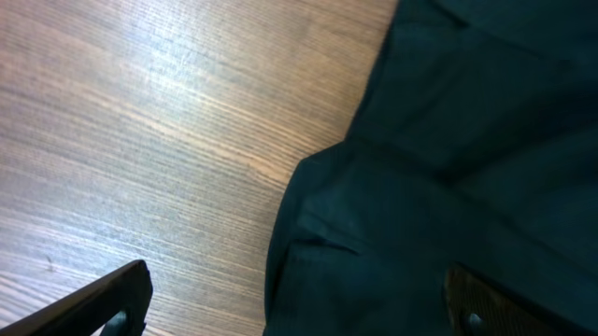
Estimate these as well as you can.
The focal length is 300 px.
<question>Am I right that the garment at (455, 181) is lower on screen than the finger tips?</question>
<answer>No</answer>
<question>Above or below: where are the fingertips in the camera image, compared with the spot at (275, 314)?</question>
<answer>Above</answer>
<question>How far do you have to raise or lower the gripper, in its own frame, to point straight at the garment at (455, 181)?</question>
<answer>0.021 m down</answer>
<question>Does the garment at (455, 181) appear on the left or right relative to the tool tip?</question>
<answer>Right</answer>
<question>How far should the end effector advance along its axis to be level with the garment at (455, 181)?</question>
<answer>0.101 m</answer>
